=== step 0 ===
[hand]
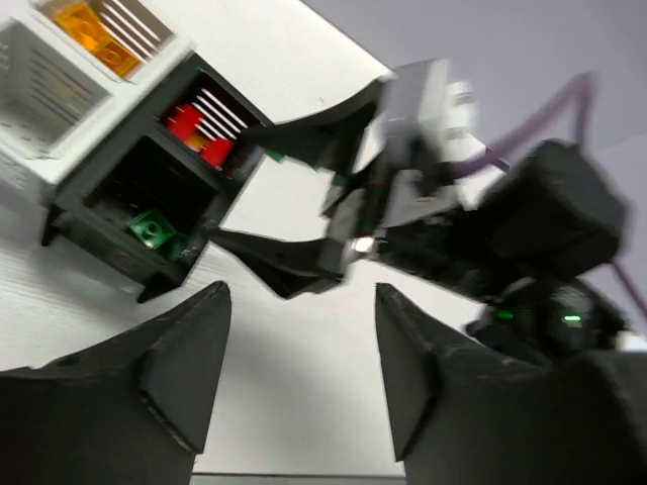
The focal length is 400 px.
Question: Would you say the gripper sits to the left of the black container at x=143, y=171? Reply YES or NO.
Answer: NO

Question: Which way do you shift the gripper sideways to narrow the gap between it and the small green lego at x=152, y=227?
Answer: left

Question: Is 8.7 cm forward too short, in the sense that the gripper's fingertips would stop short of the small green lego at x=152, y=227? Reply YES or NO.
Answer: YES

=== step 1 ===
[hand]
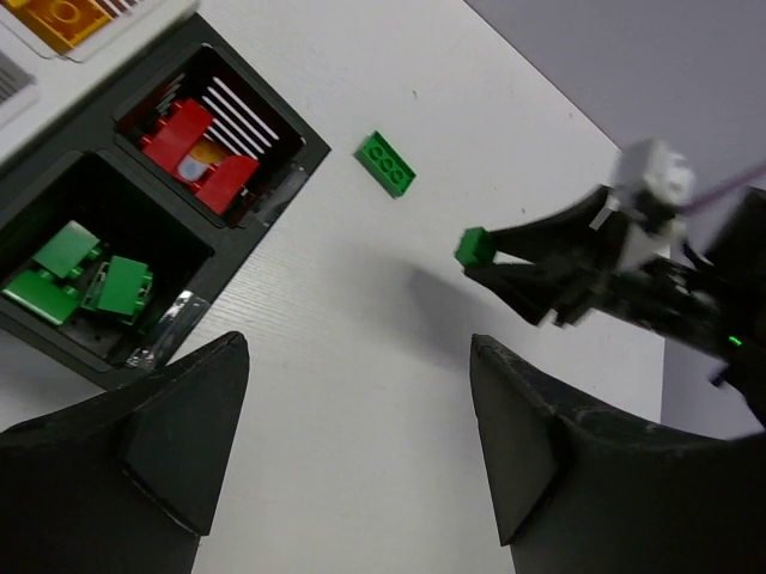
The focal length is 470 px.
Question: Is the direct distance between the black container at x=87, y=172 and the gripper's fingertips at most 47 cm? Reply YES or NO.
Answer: YES

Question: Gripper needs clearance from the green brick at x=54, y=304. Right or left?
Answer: right

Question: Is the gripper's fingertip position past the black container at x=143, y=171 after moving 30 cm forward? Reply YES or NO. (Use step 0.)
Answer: YES

